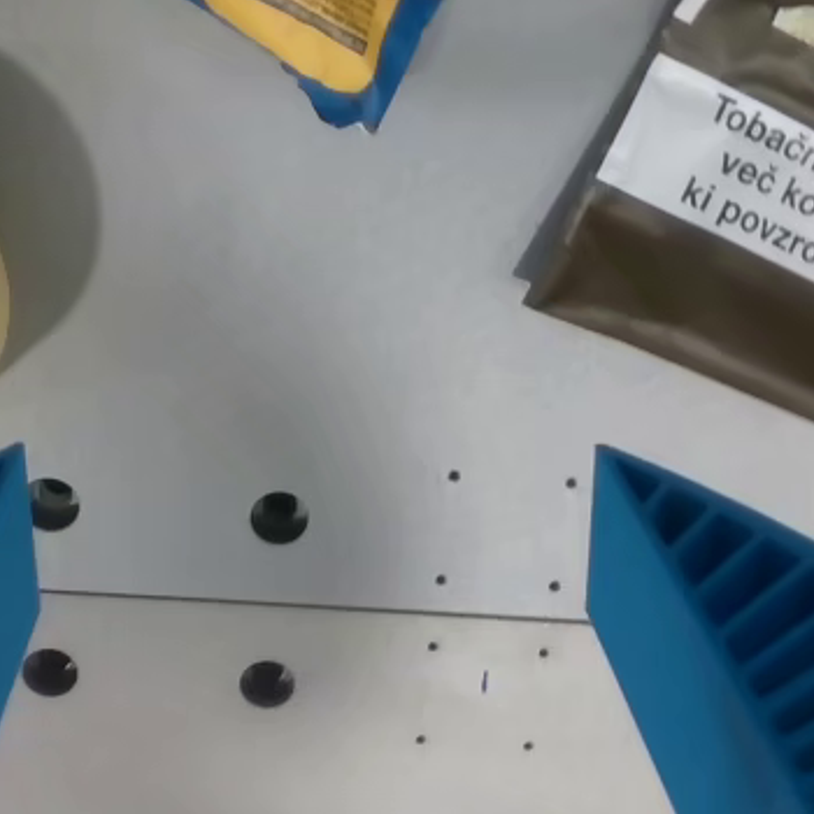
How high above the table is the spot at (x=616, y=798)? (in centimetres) 0.0
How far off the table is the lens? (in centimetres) 38.9
